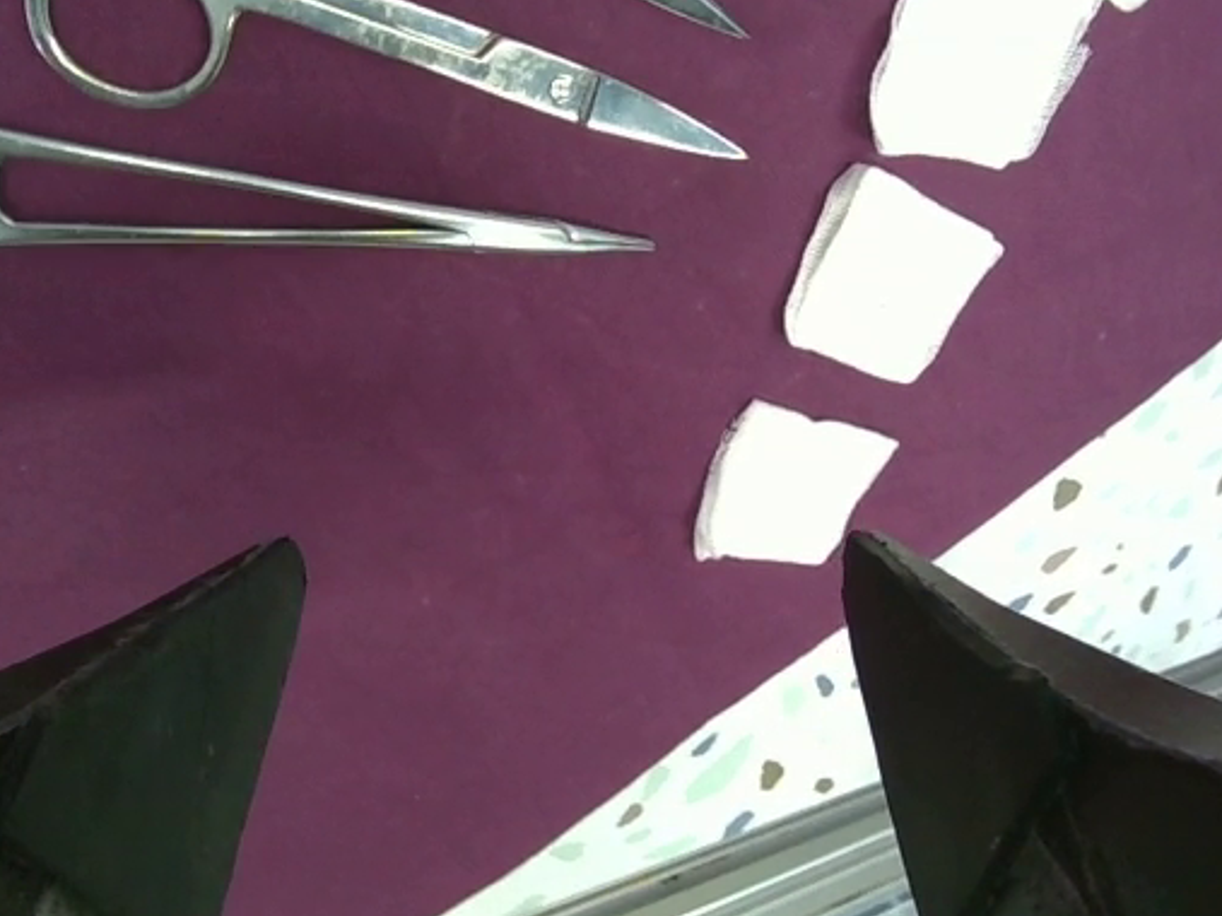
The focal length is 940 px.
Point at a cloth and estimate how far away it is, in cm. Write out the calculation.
Position in the image: (890, 268)
Edges: (845, 363), (927, 199)
Size in pixels = sqrt((927 - 845)**2 + (363 - 199)**2) = 183 px
Real size ~ 4.9 cm
Distance = focal length * real size / size in pixels = 940 * 4.9 / 183 = 25.2 cm
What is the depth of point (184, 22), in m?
0.151
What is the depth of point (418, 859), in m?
0.276
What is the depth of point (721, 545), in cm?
27.4
